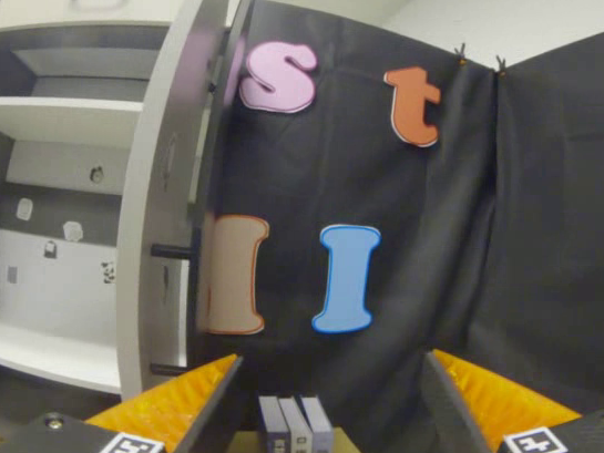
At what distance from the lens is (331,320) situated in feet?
3.00

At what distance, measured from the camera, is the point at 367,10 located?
6.636 ft

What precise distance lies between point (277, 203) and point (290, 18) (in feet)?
2.11

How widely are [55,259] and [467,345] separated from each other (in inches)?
43.60

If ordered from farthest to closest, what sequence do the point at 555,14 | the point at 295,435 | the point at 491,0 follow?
the point at 491,0
the point at 555,14
the point at 295,435

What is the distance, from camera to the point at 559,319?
65.8cm

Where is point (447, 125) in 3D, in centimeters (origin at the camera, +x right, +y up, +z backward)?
(43.1, 34.1, -95.7)

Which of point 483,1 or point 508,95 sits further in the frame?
point 483,1

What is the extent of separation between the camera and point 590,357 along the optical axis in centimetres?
54.7

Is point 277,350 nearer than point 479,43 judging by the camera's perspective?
Yes

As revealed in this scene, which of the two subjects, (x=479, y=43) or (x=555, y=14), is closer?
(x=555, y=14)

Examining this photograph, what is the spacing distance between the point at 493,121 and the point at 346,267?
2.290 feet

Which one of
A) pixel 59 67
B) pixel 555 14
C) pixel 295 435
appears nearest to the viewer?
pixel 295 435

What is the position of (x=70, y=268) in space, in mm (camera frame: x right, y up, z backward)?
(-508, -109, -656)

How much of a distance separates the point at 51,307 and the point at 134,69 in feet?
2.02

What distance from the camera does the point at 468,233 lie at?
93.9cm

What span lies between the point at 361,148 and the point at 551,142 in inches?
20.87

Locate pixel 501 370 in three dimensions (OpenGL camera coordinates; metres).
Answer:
(0.526, -0.451, -0.777)

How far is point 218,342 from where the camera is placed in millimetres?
850

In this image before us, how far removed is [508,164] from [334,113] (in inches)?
21.12

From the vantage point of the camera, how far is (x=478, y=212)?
940 millimetres

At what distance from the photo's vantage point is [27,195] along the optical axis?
61.8 centimetres

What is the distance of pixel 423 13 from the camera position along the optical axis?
5.450ft
